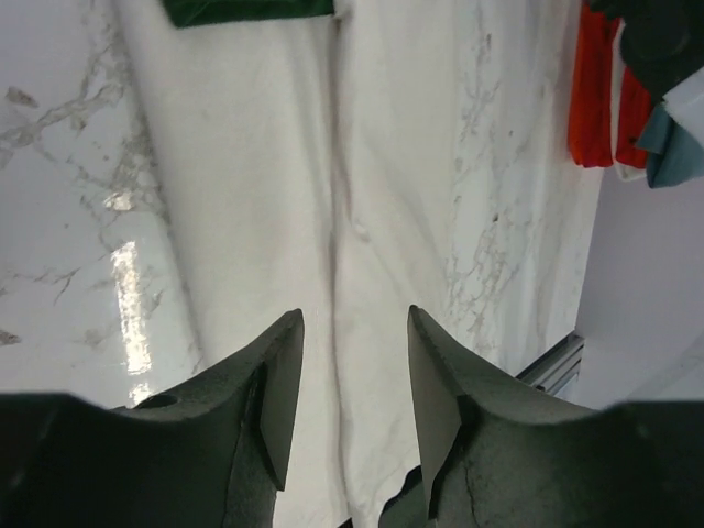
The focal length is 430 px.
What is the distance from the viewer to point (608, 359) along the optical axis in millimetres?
790

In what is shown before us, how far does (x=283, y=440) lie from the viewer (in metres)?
0.115

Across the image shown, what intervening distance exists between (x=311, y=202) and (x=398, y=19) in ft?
0.441

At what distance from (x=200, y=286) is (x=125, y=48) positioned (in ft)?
0.361

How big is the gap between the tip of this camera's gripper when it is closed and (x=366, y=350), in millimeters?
184

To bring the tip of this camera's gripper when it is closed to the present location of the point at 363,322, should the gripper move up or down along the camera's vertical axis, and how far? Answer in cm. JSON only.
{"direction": "down", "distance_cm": 2.3}

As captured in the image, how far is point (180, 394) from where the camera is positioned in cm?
7.7

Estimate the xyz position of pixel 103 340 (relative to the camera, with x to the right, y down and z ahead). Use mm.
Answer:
(-114, 33, 191)

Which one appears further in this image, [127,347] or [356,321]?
[356,321]

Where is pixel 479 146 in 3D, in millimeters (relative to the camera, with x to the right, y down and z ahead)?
(109, -107, 387)

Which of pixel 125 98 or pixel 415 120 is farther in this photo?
pixel 415 120

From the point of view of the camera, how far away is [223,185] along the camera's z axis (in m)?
0.217

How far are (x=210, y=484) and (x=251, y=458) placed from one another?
21 millimetres

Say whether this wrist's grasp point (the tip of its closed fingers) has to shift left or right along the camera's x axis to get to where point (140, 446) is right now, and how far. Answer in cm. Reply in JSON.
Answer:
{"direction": "left", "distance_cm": 2.2}

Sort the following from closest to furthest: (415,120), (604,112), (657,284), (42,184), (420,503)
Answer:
(42,184), (415,120), (420,503), (604,112), (657,284)

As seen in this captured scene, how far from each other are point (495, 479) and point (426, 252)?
306 millimetres

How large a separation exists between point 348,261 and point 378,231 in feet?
0.110

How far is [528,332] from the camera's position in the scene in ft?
1.918

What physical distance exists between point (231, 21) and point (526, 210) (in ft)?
1.277

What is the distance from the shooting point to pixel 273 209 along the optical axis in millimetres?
242

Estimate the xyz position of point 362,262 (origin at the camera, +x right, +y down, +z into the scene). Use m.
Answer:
(0.003, -0.002, 0.305)

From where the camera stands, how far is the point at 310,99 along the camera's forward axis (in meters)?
0.243

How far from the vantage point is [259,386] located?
0.286 feet

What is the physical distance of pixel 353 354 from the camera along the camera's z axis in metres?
0.319

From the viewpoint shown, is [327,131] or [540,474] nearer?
[540,474]

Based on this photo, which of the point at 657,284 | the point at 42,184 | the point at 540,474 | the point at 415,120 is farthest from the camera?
the point at 657,284

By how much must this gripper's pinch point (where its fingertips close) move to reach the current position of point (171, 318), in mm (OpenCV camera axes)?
(-91, 7, 63)
